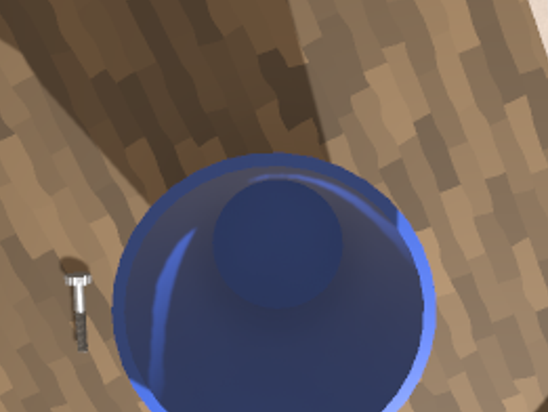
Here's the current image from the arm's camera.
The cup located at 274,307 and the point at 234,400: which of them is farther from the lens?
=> the cup located at 274,307
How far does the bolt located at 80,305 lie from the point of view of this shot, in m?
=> 0.282 m
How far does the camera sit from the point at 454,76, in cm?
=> 27.7 cm
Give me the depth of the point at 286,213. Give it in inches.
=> 11.0 in
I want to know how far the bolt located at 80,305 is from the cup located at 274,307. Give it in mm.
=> 72 mm
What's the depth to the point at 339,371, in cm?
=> 21.7 cm
